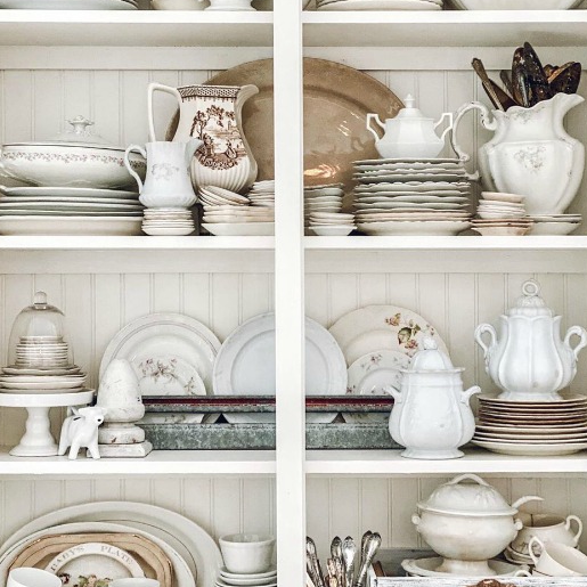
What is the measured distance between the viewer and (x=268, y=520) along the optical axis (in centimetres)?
212

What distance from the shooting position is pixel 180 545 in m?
2.09

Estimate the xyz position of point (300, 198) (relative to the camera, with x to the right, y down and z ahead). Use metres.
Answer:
(0.01, -0.17, 1.84)

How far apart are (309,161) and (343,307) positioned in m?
0.31

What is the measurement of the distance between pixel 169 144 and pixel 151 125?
0.07 m

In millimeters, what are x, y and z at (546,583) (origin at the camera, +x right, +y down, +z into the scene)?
(455, 521, 1842)

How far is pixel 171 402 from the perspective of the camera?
201 centimetres

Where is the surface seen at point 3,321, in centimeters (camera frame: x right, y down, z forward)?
(-60, 6, 211)

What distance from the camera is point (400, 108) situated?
6.86ft

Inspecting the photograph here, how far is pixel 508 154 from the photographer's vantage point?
198 cm

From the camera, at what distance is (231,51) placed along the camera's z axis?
2.12 m

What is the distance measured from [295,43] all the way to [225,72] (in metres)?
0.27

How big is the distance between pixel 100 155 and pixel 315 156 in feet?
1.42

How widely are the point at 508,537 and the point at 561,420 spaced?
238mm

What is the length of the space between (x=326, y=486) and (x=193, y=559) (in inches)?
12.3

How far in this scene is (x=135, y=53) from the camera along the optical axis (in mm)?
2120

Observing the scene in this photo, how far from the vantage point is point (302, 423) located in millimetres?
1829

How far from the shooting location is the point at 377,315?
2122mm
